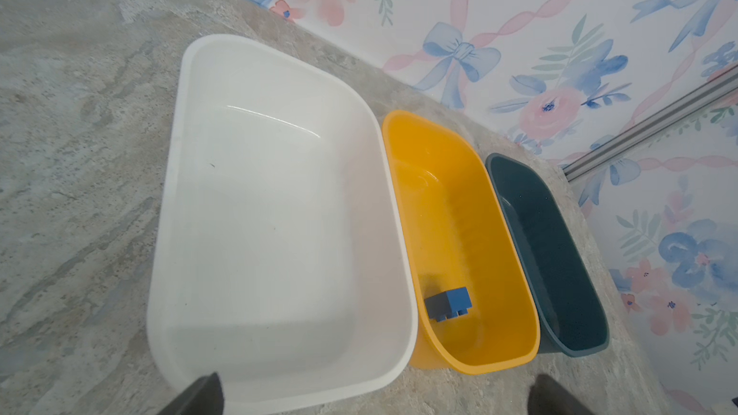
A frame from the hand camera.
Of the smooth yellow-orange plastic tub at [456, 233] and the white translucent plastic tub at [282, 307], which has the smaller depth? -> white translucent plastic tub
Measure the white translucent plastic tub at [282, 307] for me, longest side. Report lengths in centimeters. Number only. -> 24.6
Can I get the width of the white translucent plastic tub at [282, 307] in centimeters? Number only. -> 16.1
